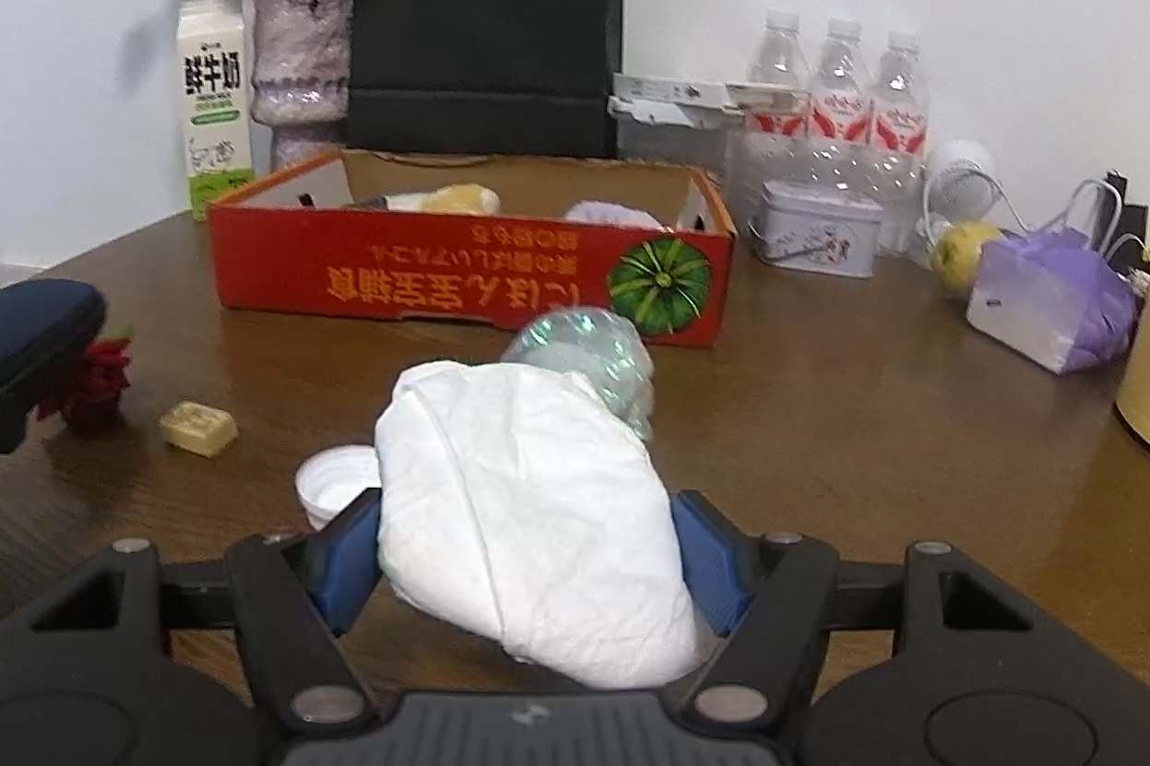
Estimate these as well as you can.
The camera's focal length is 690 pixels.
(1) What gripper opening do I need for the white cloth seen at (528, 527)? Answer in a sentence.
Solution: For the white cloth seen at (528, 527), the width is 2.3 inches.
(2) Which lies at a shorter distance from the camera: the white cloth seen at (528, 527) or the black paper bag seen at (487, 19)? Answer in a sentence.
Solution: The white cloth seen at (528, 527) and the black paper bag seen at (487, 19) differ in depth, and the closer of them is the white cloth.
